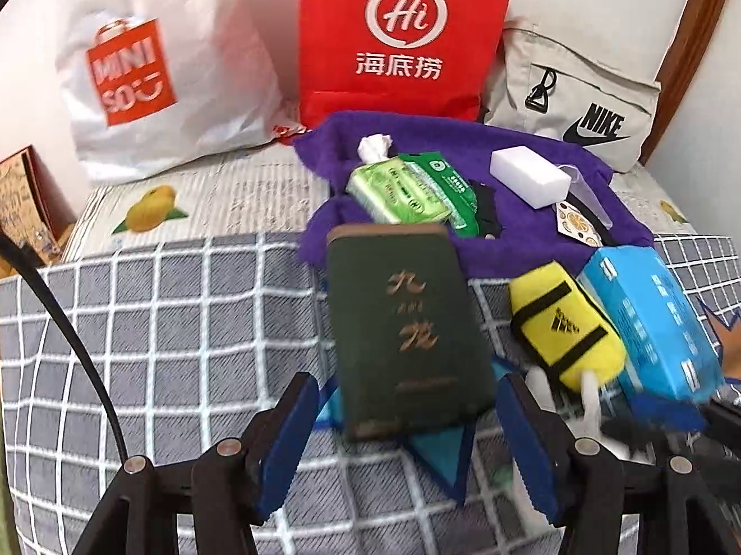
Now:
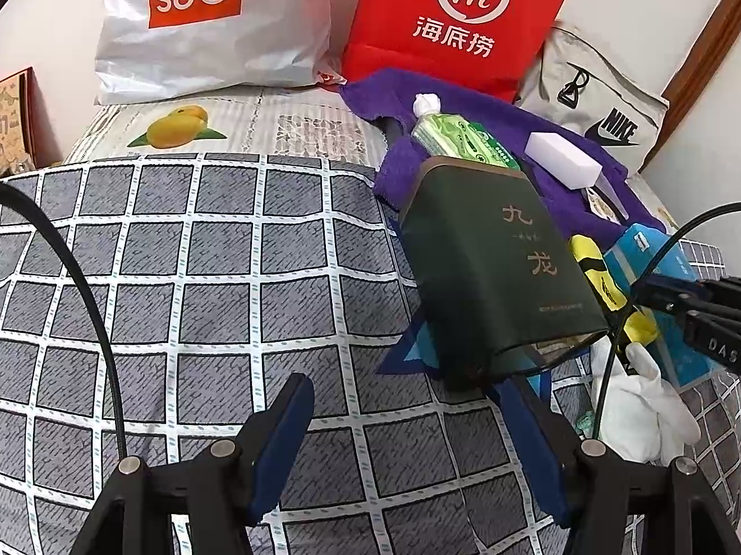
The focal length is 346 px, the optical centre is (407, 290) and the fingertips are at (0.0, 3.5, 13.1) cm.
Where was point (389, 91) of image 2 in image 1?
[327, 146]
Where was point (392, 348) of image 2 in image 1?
[306, 408]
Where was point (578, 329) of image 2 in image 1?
[460, 399]
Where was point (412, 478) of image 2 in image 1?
[315, 516]
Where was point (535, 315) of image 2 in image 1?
[395, 393]
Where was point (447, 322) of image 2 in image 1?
[342, 390]
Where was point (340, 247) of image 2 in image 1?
[268, 321]
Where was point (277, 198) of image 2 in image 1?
[220, 279]
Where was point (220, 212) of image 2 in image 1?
[177, 297]
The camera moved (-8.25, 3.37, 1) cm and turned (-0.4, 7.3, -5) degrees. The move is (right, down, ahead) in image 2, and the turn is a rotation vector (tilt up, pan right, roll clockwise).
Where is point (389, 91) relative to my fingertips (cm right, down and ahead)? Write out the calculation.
In image 1: (327, 146)
Lens distortion: large, but it has little effect on this depth
Corrected for the turn = (327, 146) rotated by (0.4, -7.3, 5) degrees = (292, 129)
Parallax in x = 292 - 389 = -97 px
Pixels from centre = 292 - 407 = -115 px
Depth = (focal length · move right - pixels from centre · move ahead) / parallax = (346 · (-8.25) - (-115) · 1) / (-97) = (-2854.5 - (-115)) / (-97) = -2739.5 / (-97) = 28.2 cm
Right of the camera ≈ -1.7 cm
Down from the camera ≈ -18.5 cm
From the fingertips = (right, down, depth) - fingertips = (-1.7, -18.5, 28.2) - (0.0, 3.5, 13.1) = (-1.7, -22.0, 15.1) cm
If I closed now, would that point be between the fingertips? no
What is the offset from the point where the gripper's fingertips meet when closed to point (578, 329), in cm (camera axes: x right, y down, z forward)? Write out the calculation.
In image 1: (460, 399)
Lens distortion: too large to triangulate
Depth by eye ≈ 14.7 cm
Right of the camera ≈ 8.0 cm
Down from the camera ≈ 1.8 cm
From the fingertips = (right, down, depth) - fingertips = (8.0, 1.8, 14.7) - (0.0, 3.5, 13.1) = (8.0, -1.7, 1.6) cm
If I closed now, would that point be between the fingertips? no
